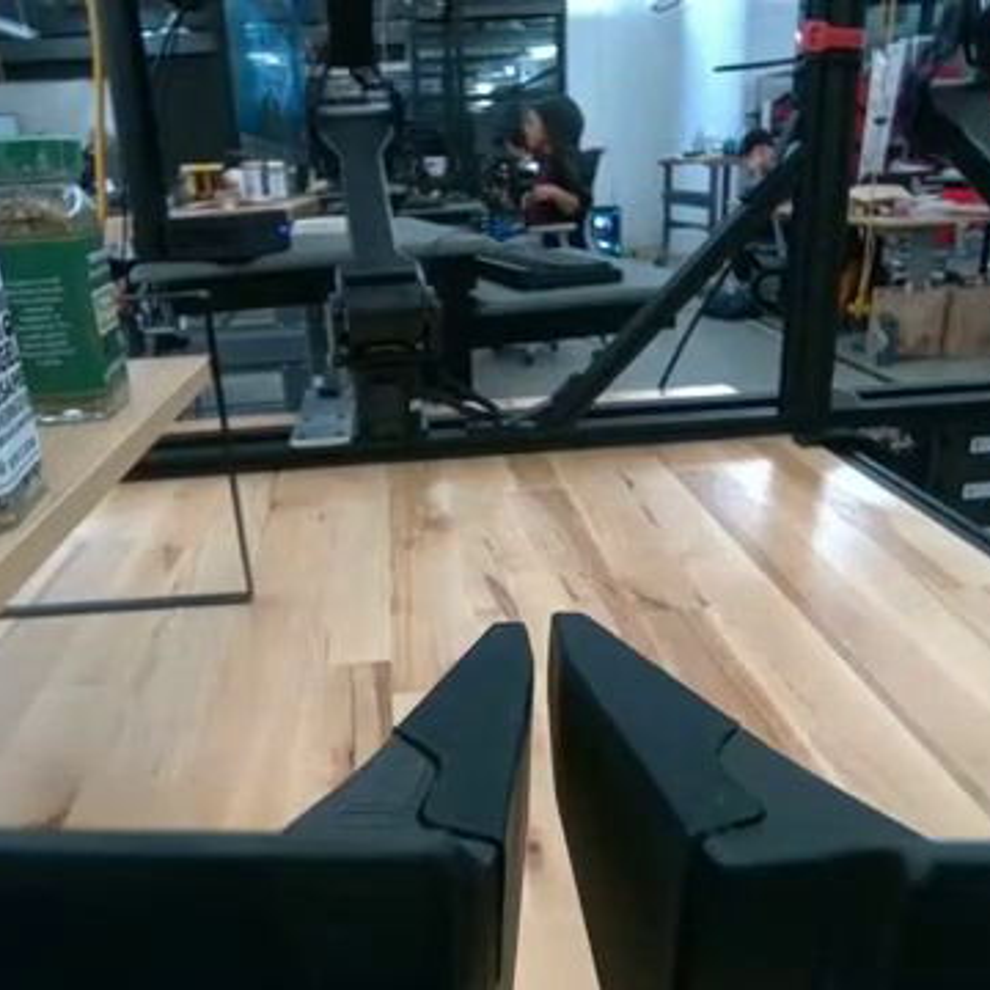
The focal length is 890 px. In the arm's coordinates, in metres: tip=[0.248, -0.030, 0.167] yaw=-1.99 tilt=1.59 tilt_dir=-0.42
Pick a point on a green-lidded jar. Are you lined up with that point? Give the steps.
Green-lidded jar: pixel (23, 169)
Spot straight below the gripper: below the image
Error right in the image ~ -0.182 m
Error up in the image ~ 0.274 m
Image right, in the arm's axes = (cos(yaw), sin(yaw)) = (cos(-1.99), sin(-1.99)) = (-0.407, -0.913)
Image up, in the arm's axes = (-sin(yaw), cos(yaw)) = (0.913, -0.407)
Move = error right * image right + error up * image up = -0.182 * (-0.407, -0.913) + 0.274 * (0.913, -0.407) = (0.324, 0.055) m
New position = tip + move = (0.248, -0.030) + (0.324, 0.055) = (0.572, 0.025) m
Length of the move = sqrt(0.324**2 + 0.055**2) = 0.329 m
Lined up (within 0.02 m)? 0.329 >= 0.02, so no
